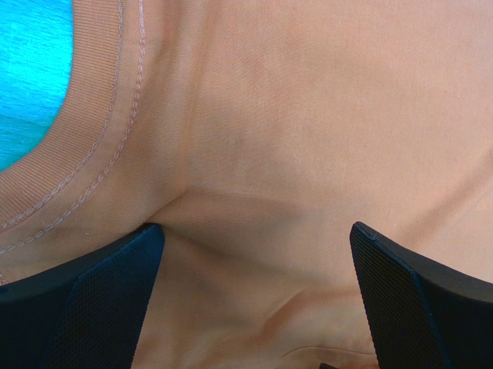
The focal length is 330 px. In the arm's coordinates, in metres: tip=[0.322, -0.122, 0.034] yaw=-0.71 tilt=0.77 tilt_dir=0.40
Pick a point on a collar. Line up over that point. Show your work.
Collar: pixel (54, 169)
Going straight down, the gripper lands at: (246, 223)
Error right in the picture ≈ -0.078 m
Error up in the picture ≈ 0.029 m
Picture right, in the arm's axes = (cos(yaw), sin(yaw)) = (cos(-0.71), sin(-0.71)) = (0.758, -0.652)
Picture up, in the arm's axes = (-sin(yaw), cos(yaw)) = (0.652, 0.758)
Move = error right · picture right + error up · picture up = -0.078 · (0.758, -0.652) + 0.029 · (0.652, 0.758) = (-0.040, 0.073) m
Target = tip + move = (0.322, -0.122) + (-0.040, 0.073) = (0.282, -0.049) m
Length of the move = √((-0.040)² + 0.073²) = 0.083 m
Lined up already (within 0.02 m)? 0.083 ≥ 0.02, so no
